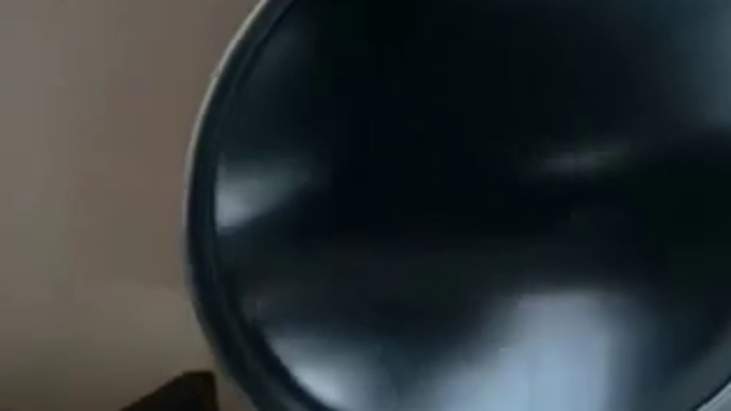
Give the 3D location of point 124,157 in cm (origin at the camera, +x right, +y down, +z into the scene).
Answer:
(-5.3, -1.0, 16.8)

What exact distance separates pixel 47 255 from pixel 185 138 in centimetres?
4.4

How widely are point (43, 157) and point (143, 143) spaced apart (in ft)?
0.074

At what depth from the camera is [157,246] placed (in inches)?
6.87

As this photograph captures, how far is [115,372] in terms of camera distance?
184 millimetres

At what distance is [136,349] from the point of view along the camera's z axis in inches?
7.16

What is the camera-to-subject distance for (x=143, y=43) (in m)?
0.161

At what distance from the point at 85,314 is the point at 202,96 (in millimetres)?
60

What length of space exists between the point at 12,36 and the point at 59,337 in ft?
0.228

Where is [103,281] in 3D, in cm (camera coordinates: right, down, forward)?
(-6.1, 1.8, 17.7)

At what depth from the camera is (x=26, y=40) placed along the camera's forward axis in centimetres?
16.1

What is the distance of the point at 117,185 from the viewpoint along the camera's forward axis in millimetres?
170

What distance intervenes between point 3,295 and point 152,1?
3.05 inches

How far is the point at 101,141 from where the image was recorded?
0.549 feet

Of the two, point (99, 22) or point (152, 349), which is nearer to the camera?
point (99, 22)

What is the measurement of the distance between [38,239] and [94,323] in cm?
2.4

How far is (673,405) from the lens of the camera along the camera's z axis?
0.075 m

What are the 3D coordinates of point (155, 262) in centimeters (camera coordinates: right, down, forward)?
(-4.9, 1.4, 17.6)

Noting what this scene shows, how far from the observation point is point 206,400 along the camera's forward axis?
0.095m
